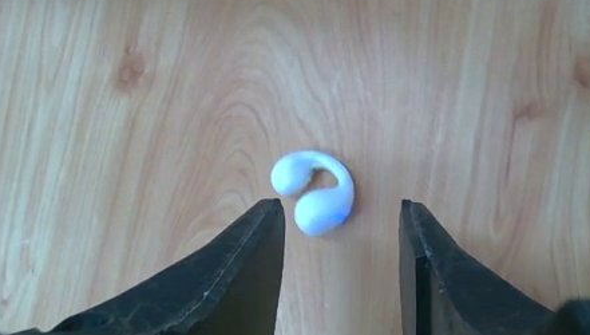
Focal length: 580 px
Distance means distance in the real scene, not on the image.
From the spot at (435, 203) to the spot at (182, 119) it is 9 cm.
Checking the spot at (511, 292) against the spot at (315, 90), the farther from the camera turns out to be the spot at (315, 90).
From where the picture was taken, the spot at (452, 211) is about 17 cm away.
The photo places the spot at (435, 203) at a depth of 18 cm.
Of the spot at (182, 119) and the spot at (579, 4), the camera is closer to the spot at (579, 4).
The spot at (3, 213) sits 24 cm from the camera.
